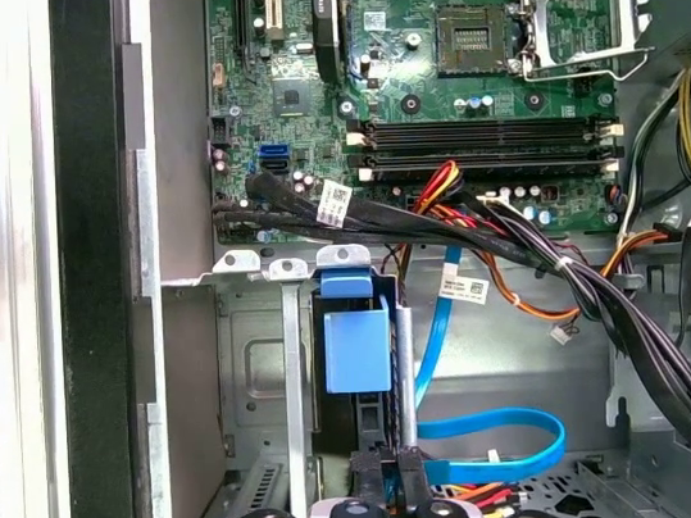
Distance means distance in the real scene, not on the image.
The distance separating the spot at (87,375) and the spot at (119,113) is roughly 3 in.
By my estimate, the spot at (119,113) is 6 in from the camera.
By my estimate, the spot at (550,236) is 12 in from the camera.
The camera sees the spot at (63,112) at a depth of 6 in.
